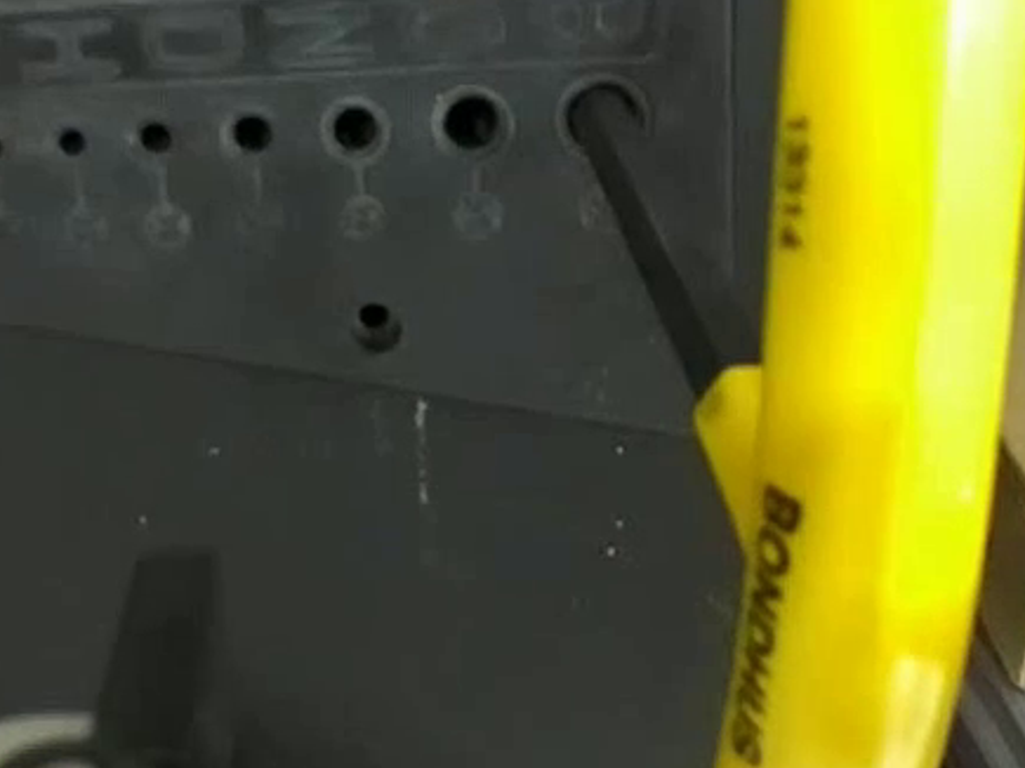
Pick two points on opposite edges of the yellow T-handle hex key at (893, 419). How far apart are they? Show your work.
Physical size ≈ 2.0 cm
Edges: (755, 405), (999, 431)
Apparent size = √((999 - 755)² + (431 - 405)²) = 245 px
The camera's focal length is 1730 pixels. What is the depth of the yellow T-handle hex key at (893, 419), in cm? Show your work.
Depth = focal length · physical size / apparent size = 1730 · 2.0 / 245 = 14.1 cm
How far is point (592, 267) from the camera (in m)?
0.32
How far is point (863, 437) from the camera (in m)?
0.14
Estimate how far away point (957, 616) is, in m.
0.15
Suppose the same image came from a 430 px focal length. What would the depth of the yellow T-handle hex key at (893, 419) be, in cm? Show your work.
Depth = focal length · physical size / apparent size = 430 · 2.0 / 245 = 3.5 cm
